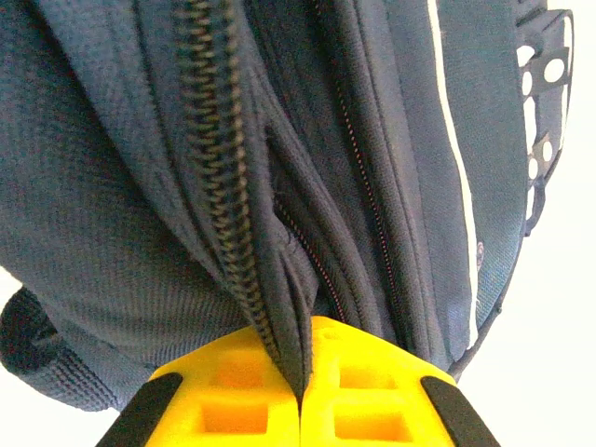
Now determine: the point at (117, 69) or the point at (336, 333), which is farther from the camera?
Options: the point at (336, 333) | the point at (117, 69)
the point at (336, 333)
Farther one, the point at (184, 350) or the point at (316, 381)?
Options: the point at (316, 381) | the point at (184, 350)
the point at (184, 350)
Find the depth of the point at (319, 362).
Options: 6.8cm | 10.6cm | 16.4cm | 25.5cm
6.8cm
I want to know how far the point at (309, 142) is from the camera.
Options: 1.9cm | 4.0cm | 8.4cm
8.4cm
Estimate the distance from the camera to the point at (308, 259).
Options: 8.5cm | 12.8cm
8.5cm
